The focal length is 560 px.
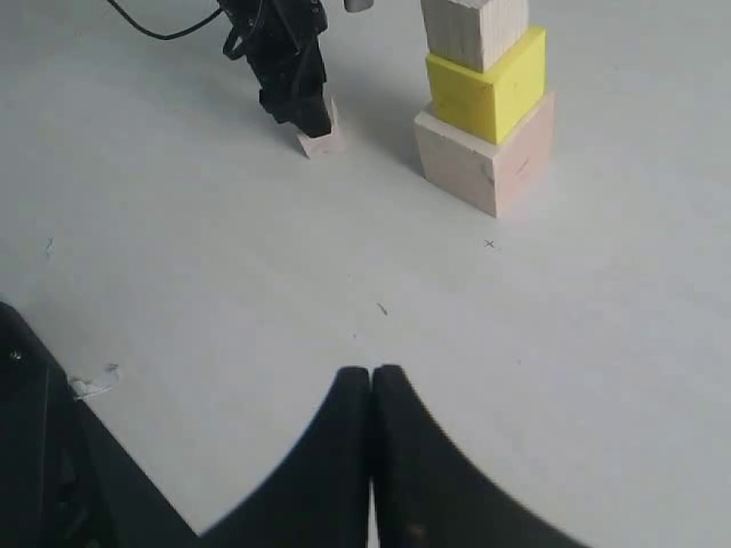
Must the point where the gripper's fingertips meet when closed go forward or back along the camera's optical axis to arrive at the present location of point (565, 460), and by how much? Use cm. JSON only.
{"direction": "forward", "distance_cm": 26.1}

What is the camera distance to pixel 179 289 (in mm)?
536

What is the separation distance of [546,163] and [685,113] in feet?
0.420

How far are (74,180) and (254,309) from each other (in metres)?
0.306

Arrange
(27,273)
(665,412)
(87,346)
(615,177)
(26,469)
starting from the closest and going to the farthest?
1. (665,412)
2. (26,469)
3. (615,177)
4. (87,346)
5. (27,273)

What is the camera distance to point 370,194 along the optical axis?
1.775 ft

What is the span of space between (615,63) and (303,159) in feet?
1.049

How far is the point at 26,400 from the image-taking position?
471mm

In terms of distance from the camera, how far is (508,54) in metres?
0.383

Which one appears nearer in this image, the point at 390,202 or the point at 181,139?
the point at 390,202

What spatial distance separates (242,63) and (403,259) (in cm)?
35.8

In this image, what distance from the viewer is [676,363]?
39.6 centimetres

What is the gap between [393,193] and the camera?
0.535m

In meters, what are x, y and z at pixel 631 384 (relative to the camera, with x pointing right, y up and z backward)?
(0.186, -0.092, -0.396)

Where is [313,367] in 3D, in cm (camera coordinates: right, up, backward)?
(-4.1, -9.5, -46.1)

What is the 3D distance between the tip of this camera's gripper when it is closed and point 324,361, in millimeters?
348

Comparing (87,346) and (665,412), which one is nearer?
(665,412)

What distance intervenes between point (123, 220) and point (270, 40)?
0.878 ft

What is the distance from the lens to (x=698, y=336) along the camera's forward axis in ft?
1.319

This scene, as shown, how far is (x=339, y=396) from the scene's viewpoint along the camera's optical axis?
0.101 meters

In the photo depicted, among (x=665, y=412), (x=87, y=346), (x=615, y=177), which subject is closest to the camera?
(x=665, y=412)

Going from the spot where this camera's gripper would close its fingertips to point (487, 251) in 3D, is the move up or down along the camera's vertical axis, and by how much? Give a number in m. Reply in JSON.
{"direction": "up", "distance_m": 0.034}

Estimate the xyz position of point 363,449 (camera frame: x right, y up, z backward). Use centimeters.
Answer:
(0.0, -3.2, -9.0)

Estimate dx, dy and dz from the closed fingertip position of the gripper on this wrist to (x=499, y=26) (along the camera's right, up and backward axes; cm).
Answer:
(8.5, 17.6, -23.9)

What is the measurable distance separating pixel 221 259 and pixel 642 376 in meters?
0.371

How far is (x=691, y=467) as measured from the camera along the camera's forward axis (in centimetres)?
36.2

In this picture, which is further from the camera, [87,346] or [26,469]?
[87,346]
